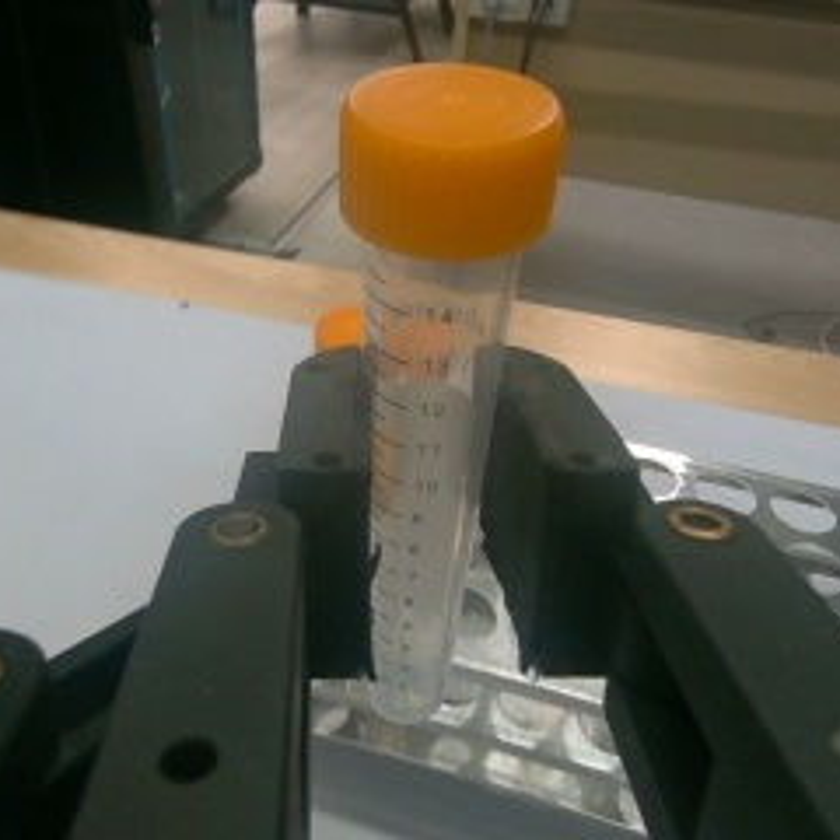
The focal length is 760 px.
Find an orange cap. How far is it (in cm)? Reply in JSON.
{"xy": [449, 127], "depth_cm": 5.9}
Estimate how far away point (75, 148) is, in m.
1.426
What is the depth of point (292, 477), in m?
0.074
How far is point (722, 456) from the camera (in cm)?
36.3
